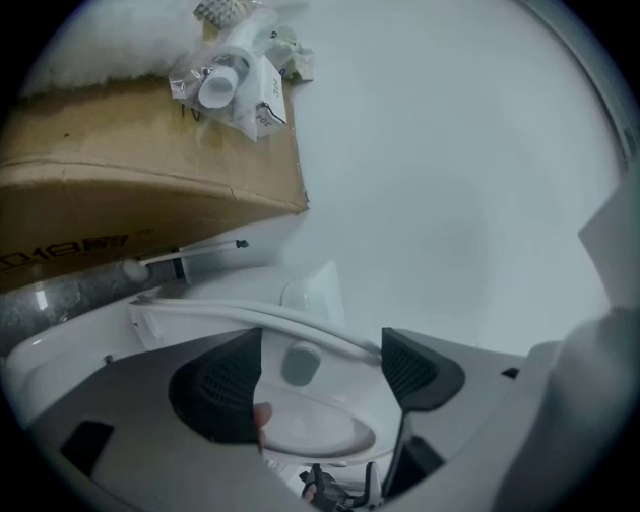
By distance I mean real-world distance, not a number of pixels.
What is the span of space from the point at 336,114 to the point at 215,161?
0.293 meters

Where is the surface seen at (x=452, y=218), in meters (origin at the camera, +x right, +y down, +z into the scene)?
(0.259, -0.073, 0.240)

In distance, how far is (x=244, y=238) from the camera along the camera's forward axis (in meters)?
0.381

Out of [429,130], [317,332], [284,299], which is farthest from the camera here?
[429,130]

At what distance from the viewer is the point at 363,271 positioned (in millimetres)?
308

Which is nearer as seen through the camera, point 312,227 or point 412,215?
point 412,215

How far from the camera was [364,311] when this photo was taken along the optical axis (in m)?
0.321

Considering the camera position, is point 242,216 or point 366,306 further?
point 366,306

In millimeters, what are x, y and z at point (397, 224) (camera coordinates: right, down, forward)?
(150, -62, 273)

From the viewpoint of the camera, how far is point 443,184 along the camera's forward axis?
23.3cm

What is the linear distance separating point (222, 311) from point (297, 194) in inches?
9.20

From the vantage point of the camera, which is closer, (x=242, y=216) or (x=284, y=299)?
(x=284, y=299)

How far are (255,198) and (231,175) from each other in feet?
0.139

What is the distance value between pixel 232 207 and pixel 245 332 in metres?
0.162

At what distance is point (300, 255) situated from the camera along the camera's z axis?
341 millimetres

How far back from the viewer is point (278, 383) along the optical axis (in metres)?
0.115

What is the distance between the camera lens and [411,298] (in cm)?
28.9

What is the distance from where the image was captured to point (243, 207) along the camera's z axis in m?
0.191

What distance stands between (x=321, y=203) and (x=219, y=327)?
27.3 cm

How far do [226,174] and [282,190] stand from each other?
112 millimetres

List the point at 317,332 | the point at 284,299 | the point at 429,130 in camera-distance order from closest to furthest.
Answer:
1. the point at 317,332
2. the point at 284,299
3. the point at 429,130

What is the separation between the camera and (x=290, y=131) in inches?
10.49

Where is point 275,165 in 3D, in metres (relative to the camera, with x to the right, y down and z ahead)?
(-0.070, -0.145, 0.218)
